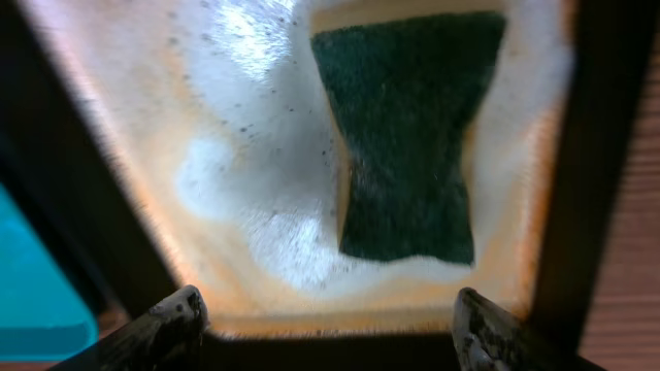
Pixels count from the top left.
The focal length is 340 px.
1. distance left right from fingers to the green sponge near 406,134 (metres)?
right by 0.027 metres
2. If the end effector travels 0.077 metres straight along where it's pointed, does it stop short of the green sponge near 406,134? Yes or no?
no
